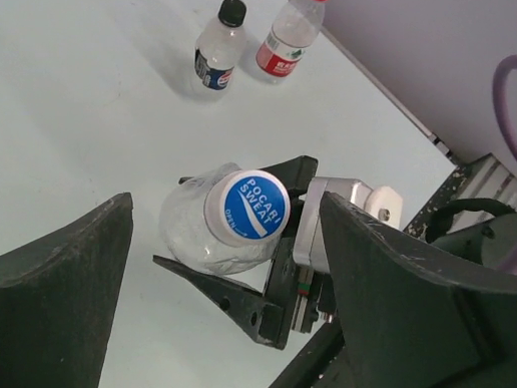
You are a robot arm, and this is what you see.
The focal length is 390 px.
fingers to the black-capped bottle at column 212, row 60 how far
(Unit: meters) 0.365 m
Quick one: is the red-capped bottle at column 287, row 40 leftward of the tool tip? no
what's the side-to-side gap from the fingers to the Pocari Sweat cap
(Unit: meters) right 0.009 m
how far do I still have to push forward to be even with the red-capped bottle at column 287, row 40
(Unit: meters) 0.380 m
